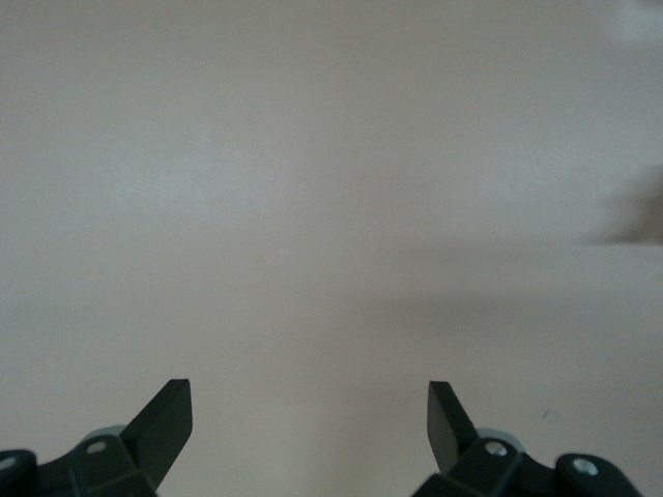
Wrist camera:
Question: Estimate, in the real 3D scene, the distance from the surface at (394, 426) to the surface at (246, 344). A rough figure will do. Spell it out.
Answer: Twenty-seven centimetres.

Question: Please tell me the depth of the surface at (118, 372) as seen from the camera. A rough figure will do. Spell it out.
Answer: Sixty-two centimetres.

Question: Between the surface at (452, 274) and the surface at (118, 372), what's the distance? A rough figure will do. Spell it out.
Answer: Fifty-four centimetres.

Question: What distance separates the surface at (394, 426) from the camera? A rough figure will do. Spell it out.
Answer: Sixty-four centimetres.

Question: What's the camera depth reading for the surface at (452, 274)? A rough figure will do. Spell it out.
Answer: Sixty-one centimetres.

Question: For this image, determine the depth of the surface at (627, 174). A rough figure will do. Spell it out.
Answer: Sixty centimetres.

